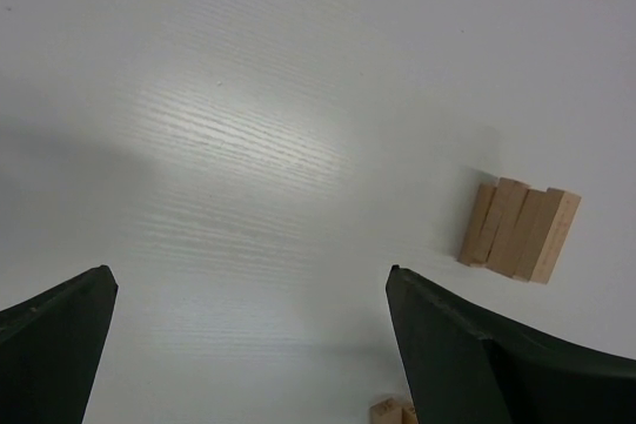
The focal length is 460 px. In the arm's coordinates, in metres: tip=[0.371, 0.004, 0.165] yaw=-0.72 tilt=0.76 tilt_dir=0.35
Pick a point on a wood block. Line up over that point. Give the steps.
Wood block: pixel (484, 193)
Going straight down, the gripper lands at: (151, 201)
Error right in the image ≈ 0.288 m
Error up in the image ≈ -0.016 m
Image right, in the arm's axes = (cos(yaw), sin(yaw)) = (cos(-0.72), sin(-0.72)) = (0.752, -0.659)
Image up, in the arm's axes = (-sin(yaw), cos(yaw)) = (0.659, 0.752)
Move = error right * image right + error up * image up = 0.288 * (0.752, -0.659) + (-0.016) * (0.659, 0.752) = (0.206, -0.202) m
Target = tip + move = (0.371, 0.004) + (0.206, -0.202) = (0.577, -0.198) m
Distance to move = sqrt(0.206^2 + (-0.202)^2) = 0.289 m
Lined up to begin with (within 0.02 m)? 0.289 >= 0.02, so no
